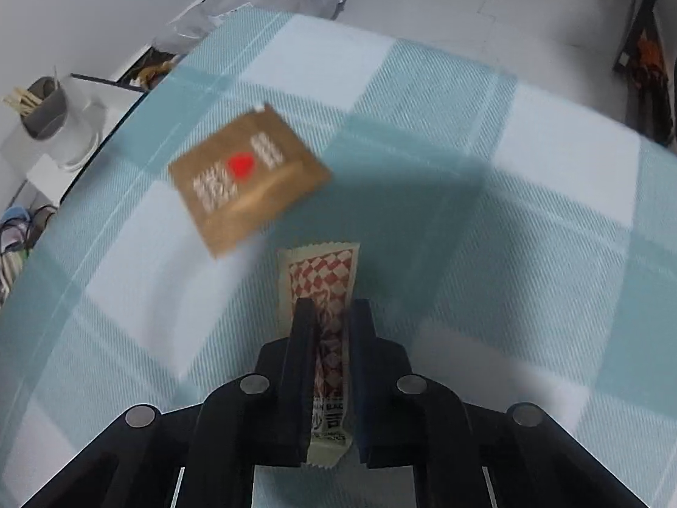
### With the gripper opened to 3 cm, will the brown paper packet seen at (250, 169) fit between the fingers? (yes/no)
no

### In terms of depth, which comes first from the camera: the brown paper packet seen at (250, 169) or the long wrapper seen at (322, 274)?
the long wrapper

